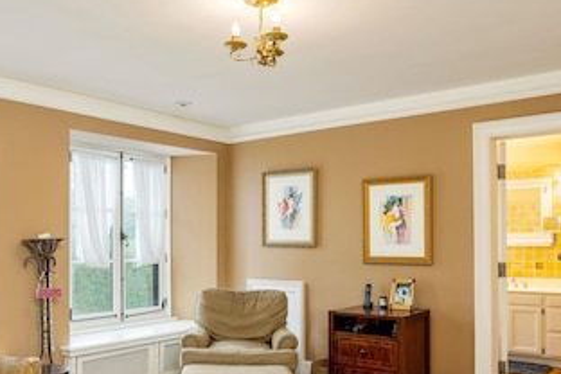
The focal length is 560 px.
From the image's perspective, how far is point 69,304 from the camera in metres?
4.50

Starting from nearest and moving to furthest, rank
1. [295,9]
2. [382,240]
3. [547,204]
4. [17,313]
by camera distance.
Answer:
[295,9]
[17,313]
[382,240]
[547,204]

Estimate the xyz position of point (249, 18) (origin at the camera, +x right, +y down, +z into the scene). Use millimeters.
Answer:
(-182, -907, 3155)

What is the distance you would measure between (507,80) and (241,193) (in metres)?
2.79

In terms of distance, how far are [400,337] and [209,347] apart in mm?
1522

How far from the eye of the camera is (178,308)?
5.98 metres

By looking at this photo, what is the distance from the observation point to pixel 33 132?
14.1ft

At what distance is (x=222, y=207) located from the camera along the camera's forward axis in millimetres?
5986

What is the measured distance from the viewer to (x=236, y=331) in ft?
15.5

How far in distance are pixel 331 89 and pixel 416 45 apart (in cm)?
108

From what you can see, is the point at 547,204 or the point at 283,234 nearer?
the point at 283,234

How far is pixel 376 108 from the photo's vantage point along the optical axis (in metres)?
5.11

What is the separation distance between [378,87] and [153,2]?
7.24 ft

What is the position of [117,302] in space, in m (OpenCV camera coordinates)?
(-1.64, 1.16, 5.39)

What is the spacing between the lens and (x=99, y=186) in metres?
5.32

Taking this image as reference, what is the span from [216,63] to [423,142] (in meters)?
1.98

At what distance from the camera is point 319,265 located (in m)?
5.39

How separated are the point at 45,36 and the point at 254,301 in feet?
8.84

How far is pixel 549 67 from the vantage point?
4167 millimetres

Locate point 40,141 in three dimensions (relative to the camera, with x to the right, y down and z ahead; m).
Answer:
(-1.90, -0.35, 4.35)

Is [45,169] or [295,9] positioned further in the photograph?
[45,169]

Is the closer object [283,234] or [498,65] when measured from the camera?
[498,65]

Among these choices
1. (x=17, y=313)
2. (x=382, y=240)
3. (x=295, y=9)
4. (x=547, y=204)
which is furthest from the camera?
(x=547, y=204)
